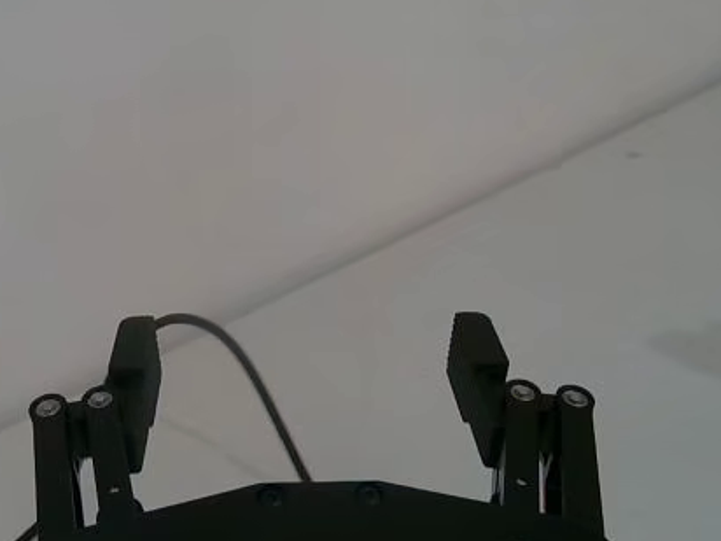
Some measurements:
(1) what's the real distance the point at (48, 156) to the point at (473, 23)
Solution: 28.7cm
(2) distance from camera to the point at (657, 275)?
Solution: 40.1cm
(3) From this vantage point, how far off is the point at (622, 499)?
Solution: 27.9cm
(4) Quick sanity check: the point at (473, 23) more than 72cm out from the camera? Write 1 for yes and 0 for no.
Solution: 0
